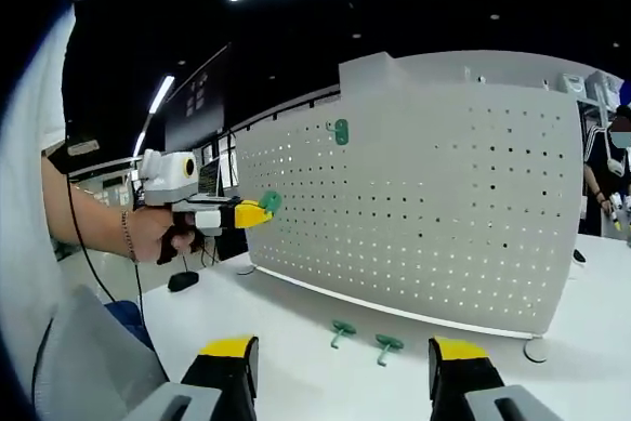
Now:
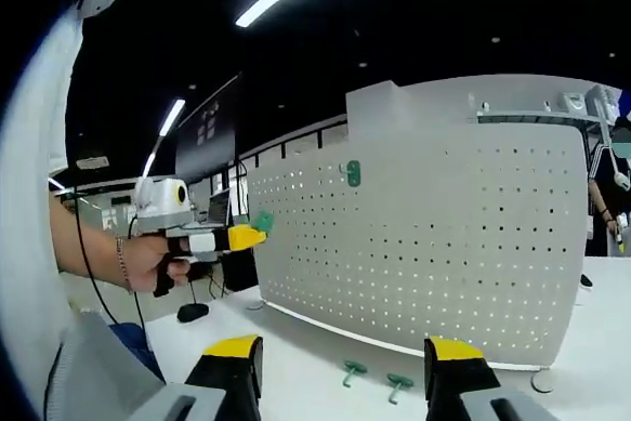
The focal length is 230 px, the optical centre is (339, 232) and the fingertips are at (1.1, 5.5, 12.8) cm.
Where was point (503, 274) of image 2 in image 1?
[495, 234]
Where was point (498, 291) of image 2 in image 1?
[489, 252]
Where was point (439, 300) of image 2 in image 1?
[429, 259]
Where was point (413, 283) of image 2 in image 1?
[403, 241]
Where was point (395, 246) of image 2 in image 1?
[384, 204]
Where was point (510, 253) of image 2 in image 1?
[502, 214]
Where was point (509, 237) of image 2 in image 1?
[501, 197]
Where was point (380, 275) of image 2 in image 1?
[369, 233]
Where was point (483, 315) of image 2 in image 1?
[474, 276]
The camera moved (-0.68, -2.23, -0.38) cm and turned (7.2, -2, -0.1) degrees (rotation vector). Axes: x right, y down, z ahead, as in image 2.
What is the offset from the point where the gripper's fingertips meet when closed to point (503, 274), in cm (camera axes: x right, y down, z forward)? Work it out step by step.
Same point in image 1: (495, 234)
Lens distortion: too large to triangulate
Estimated depth ≈ 25.8 cm
Right of the camera ≈ 23.0 cm
Down from the camera ≈ 5.9 cm
Offset = (right, down, depth) - fingertips = (23.0, 5.9, 25.8) - (1.1, 5.5, 12.8) = (21.9, 0.4, 13.0) cm
If I closed now, would that point be between the fingertips? no
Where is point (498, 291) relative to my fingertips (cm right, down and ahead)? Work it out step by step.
Same point in image 1: (489, 252)
Lens distortion: too large to triangulate
Estimated depth ≈ 26.5 cm
Right of the camera ≈ 22.9 cm
Down from the camera ≈ 8.5 cm
Offset = (right, down, depth) - fingertips = (22.9, 8.5, 26.5) - (1.1, 5.5, 12.8) = (21.8, 3.0, 13.7) cm
If I closed now, would that point be between the fingertips? no
